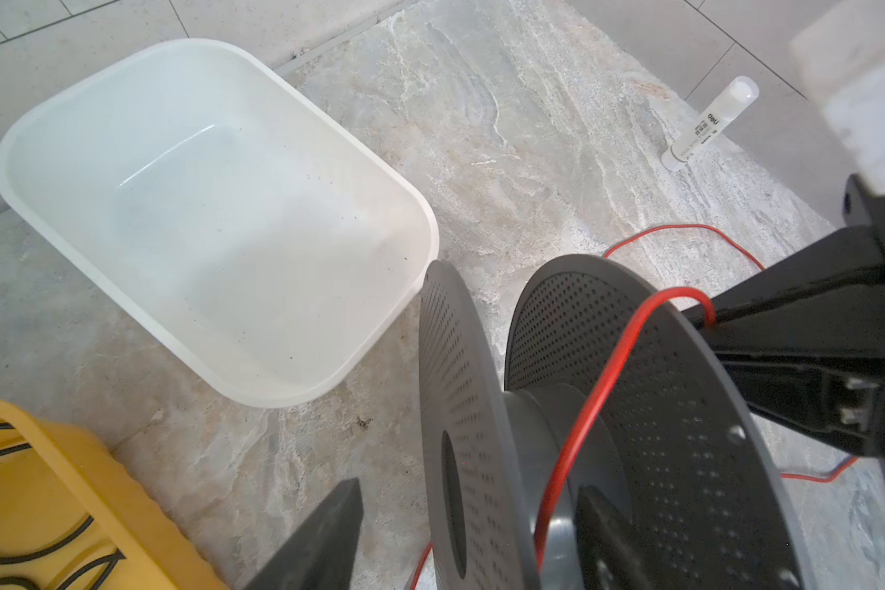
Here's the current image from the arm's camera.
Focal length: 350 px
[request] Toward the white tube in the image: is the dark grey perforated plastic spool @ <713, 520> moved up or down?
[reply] up
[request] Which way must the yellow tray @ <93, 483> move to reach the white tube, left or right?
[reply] right
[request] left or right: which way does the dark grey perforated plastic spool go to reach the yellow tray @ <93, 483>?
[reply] left
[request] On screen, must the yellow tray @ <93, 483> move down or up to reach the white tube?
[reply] up
